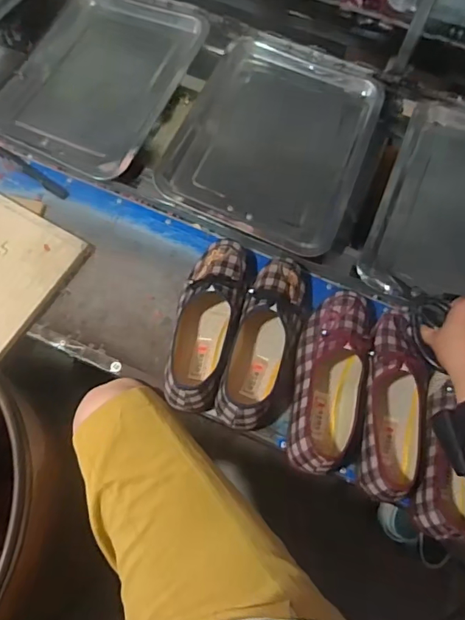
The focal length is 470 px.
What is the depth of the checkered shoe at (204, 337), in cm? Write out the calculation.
Opposite edges: (232, 240), (177, 409)
Real size across the line of sight: about 23.0 cm
Apparent size = sqrt((232 - 177)^2 + (409 - 240)^2) = 178 px
Distance from the camera = focal length * real size / apparent size = 470 * 23.0 / 178 = 60.7 cm
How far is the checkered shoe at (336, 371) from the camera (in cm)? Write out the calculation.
Opposite edges: (341, 291), (319, 474)
Real size across the line of sight: about 22.9 cm
Apparent size = sqrt((341 - 319)^2 + (474 - 291)^2) = 184 px
Distance from the camera = focal length * real size / apparent size = 470 * 22.9 / 184 = 58.5 cm
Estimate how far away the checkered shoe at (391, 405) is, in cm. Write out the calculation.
Opposite edges: (406, 308), (386, 502)
Real size across the line of sight: about 23.7 cm
Apparent size = sqrt((406 - 386)^2 + (502 - 308)^2) = 195 px
Distance from the camera = focal length * real size / apparent size = 470 * 23.7 / 195 = 57.1 cm
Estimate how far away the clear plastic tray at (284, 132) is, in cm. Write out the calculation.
Opposite edges: (313, 49), (236, 229)
Real size across the line of sight: about 30.4 cm
Apparent size = sqrt((313 - 236)^2 + (229 - 49)^2) = 196 px
Distance from the camera = focal length * real size / apparent size = 470 * 30.4 / 196 = 72.9 cm
